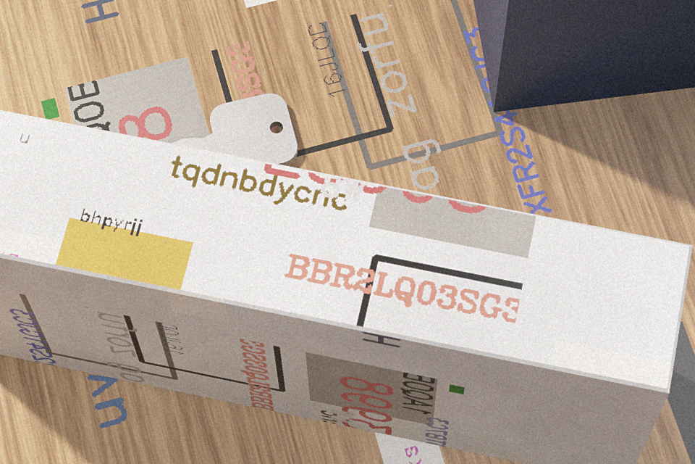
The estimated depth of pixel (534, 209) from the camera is 21.8 inches.
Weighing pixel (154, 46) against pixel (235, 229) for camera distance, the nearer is pixel (235, 229).
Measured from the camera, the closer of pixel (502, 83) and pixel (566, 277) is pixel (566, 277).
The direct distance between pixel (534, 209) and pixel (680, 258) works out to 3.9 inches.
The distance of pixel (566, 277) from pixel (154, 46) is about 7.0 inches.
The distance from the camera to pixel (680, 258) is 18.1 inches.
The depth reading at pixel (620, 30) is 20.9 inches.
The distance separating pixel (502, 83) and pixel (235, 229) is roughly 4.8 inches.
